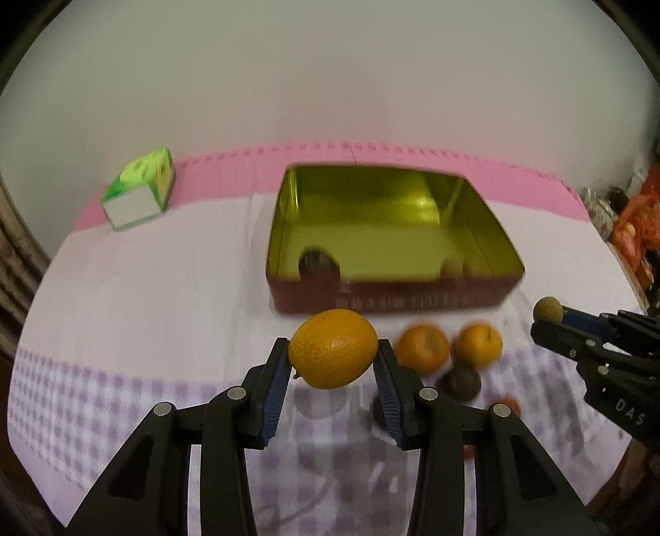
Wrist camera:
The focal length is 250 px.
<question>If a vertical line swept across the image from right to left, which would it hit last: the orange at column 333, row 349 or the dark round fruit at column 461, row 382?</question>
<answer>the orange</answer>
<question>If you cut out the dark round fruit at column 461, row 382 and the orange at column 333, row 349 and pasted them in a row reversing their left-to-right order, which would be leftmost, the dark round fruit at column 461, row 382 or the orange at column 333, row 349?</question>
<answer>the dark round fruit</answer>
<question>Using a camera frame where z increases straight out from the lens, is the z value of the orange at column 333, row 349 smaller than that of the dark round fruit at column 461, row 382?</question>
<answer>yes</answer>
